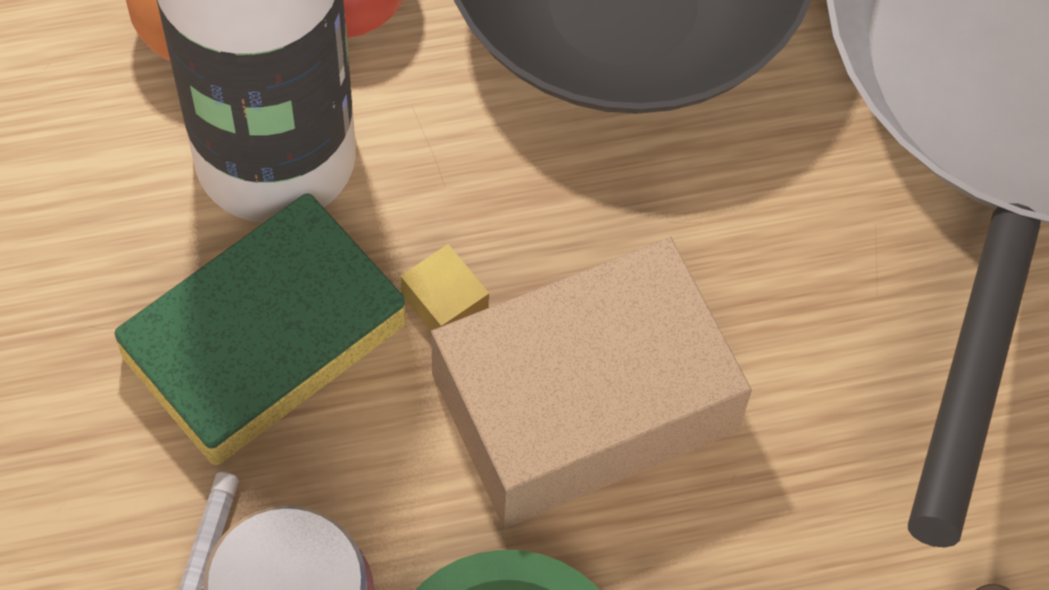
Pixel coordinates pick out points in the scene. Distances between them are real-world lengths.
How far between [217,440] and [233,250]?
0.090 meters

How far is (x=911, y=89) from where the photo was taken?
105.4 centimetres

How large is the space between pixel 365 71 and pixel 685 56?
0.502ft

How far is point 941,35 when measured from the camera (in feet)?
3.502

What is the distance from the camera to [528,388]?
0.934 meters

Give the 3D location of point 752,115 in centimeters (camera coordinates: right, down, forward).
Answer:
(10.9, -8.6, 105.0)

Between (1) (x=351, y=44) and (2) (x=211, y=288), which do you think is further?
(1) (x=351, y=44)

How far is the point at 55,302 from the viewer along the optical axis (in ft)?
3.278

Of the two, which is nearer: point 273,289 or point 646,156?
point 273,289

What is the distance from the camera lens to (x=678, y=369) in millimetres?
940

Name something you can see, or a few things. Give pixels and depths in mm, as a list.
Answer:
- sponge (261,328): 967 mm
- block (443,289): 985 mm

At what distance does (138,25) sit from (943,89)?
0.380 meters

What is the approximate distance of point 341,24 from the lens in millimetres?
921

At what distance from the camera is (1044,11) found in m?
1.075

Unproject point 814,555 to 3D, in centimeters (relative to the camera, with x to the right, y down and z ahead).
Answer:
(12.6, 11.3, 95.8)

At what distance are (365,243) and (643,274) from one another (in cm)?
13.8

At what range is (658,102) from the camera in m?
0.991

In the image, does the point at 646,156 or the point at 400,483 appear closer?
the point at 400,483
